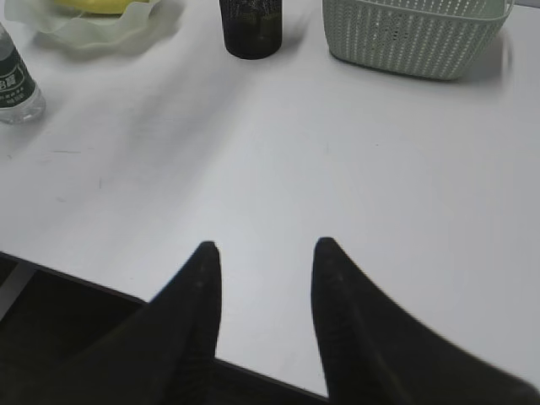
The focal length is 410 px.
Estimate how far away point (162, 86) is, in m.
0.494
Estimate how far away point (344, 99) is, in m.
0.477
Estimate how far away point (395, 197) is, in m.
0.397
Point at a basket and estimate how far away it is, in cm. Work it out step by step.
Location: (424, 38)
Opposite edges: (326, 40), (491, 40)
Apparent span = 491 - 326 = 165 px
Physical span ≈ 17.7 cm
Distance from the camera = focal length * physical span / apparent span = 410 * 17.7 / 165 = 44.0 cm
